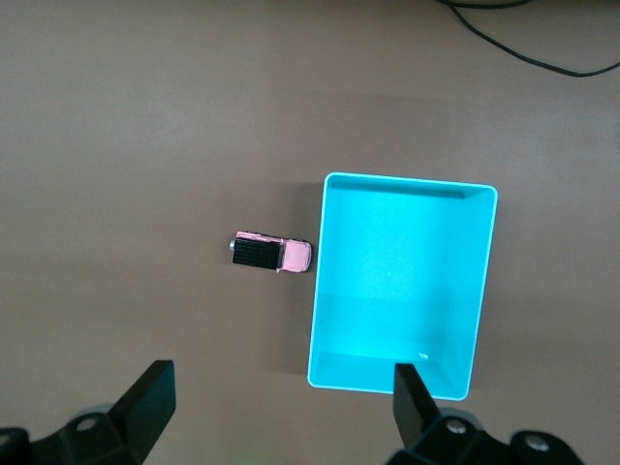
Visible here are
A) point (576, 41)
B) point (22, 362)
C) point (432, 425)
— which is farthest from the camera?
point (22, 362)

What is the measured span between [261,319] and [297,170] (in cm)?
26.3

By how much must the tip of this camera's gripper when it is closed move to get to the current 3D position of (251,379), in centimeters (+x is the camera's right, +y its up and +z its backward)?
(-9.8, -19.9, -50.3)

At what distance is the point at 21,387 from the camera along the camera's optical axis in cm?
68.5

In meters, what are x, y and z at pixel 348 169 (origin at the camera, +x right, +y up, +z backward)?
(0.059, 0.107, -0.618)

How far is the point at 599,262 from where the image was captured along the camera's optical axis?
2.026 ft

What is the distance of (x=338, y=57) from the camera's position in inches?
23.50

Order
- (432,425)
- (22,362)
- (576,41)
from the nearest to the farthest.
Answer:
(432,425), (576,41), (22,362)

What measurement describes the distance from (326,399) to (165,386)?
1.904 ft

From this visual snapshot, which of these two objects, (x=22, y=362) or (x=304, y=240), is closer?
(x=304, y=240)

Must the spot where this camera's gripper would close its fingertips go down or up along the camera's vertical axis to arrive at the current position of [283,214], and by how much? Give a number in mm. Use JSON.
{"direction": "up", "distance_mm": 92}

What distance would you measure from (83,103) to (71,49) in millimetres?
86

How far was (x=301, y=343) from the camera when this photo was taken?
0.655 meters

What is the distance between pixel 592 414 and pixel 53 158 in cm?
103.0

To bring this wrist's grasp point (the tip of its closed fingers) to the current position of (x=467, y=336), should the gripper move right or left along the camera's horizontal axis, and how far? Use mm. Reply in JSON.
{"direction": "right", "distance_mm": 239}

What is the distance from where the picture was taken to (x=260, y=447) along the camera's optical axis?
0.681 meters

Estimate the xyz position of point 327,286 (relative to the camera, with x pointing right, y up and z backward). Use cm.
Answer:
(2.7, -8.9, -64.2)

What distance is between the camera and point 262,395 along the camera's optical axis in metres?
0.669

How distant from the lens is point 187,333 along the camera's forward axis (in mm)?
661

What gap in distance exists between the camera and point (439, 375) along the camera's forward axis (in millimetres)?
603

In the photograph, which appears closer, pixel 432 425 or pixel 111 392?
pixel 432 425

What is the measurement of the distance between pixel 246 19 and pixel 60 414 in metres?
0.773

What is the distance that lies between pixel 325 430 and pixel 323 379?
16.1 cm

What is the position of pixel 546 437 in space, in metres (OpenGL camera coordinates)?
(0.061, -0.053, -0.096)

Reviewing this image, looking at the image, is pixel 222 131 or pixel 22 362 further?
pixel 22 362

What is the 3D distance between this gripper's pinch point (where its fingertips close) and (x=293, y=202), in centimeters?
47.8

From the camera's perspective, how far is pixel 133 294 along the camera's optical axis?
656 millimetres
